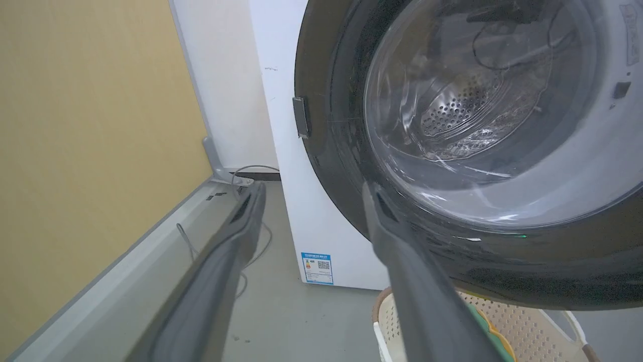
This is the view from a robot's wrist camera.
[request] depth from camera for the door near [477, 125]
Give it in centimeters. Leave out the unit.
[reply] 39.3
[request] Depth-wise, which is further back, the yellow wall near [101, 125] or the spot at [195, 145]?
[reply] spot at [195, 145]
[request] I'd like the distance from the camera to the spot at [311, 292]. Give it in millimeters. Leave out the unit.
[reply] 644
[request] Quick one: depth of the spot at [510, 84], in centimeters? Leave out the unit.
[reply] 35.2
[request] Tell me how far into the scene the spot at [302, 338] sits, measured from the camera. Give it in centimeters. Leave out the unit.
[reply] 54.8
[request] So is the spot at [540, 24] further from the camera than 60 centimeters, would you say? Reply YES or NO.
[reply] NO.
